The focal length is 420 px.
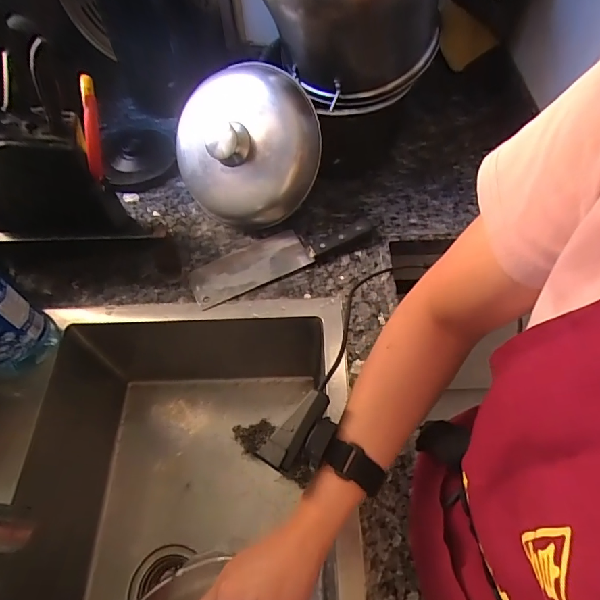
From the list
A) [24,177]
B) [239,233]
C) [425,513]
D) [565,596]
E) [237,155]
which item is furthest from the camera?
[239,233]

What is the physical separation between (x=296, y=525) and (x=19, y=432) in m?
0.41

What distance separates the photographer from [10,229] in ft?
1.73

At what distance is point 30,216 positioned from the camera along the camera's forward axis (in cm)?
51.9

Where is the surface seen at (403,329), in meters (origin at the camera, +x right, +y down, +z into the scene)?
(0.087, 0.025, 0.352)

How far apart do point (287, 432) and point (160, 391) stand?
442 mm

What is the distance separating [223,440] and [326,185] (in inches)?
17.61

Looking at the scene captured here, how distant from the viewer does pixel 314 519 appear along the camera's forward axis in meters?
0.33

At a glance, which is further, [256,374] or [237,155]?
[256,374]

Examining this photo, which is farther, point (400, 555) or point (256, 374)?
point (256, 374)

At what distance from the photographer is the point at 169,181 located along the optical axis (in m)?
0.69

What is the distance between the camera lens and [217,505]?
630 mm

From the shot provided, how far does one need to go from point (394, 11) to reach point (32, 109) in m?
0.43

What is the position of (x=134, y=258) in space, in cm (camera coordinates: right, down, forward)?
(-23.8, -6.0, 59.9)

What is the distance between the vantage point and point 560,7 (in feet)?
2.02

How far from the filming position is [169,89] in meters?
0.75

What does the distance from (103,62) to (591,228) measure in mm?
940

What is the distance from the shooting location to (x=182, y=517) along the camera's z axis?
0.62m

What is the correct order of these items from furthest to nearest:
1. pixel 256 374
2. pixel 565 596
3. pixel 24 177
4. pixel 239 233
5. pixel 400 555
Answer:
pixel 256 374, pixel 239 233, pixel 24 177, pixel 400 555, pixel 565 596

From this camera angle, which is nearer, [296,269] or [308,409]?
[308,409]

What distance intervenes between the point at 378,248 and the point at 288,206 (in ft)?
0.49

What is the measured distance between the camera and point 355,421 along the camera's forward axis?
353mm

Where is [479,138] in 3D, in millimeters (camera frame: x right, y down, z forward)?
(310, -279, 719)
